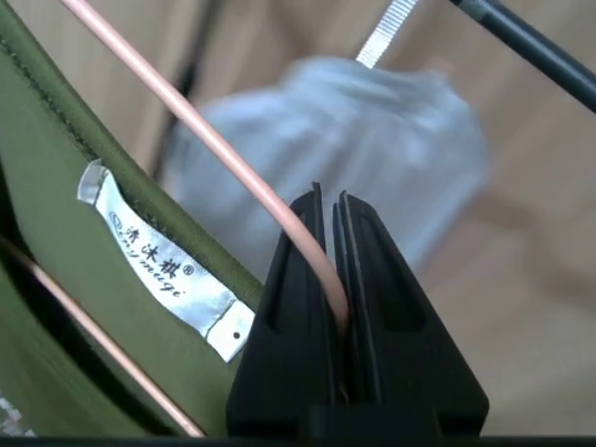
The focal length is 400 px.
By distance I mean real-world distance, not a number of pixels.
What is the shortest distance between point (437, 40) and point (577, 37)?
15.9 centimetres

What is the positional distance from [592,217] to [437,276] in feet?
0.863

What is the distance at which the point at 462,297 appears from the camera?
738 millimetres

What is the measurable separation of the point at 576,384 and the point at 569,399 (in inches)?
1.80

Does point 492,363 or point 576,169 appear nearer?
point 576,169

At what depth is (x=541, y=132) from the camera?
53.2 centimetres

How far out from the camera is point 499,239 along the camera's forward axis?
64.2 centimetres

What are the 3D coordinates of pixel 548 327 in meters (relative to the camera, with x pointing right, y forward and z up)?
(0.425, 0.681, -0.176)

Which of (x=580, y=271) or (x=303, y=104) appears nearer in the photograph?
(x=303, y=104)

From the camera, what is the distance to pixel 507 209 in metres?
0.611

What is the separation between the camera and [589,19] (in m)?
0.447

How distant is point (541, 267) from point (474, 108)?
0.278 m

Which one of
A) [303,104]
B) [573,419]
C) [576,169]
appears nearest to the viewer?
[303,104]

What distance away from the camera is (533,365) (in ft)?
2.393

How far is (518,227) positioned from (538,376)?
31.7 cm

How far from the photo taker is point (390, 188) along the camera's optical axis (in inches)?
19.75

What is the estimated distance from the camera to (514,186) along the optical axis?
586mm

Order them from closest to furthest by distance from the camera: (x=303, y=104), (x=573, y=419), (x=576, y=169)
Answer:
(x=303, y=104) < (x=576, y=169) < (x=573, y=419)

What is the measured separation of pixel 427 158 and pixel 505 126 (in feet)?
0.509

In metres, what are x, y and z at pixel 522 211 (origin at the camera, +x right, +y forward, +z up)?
(0.335, 0.600, 0.018)

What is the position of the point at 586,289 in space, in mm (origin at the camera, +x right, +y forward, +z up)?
(444, 615, -102)

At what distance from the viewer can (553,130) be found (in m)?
0.525
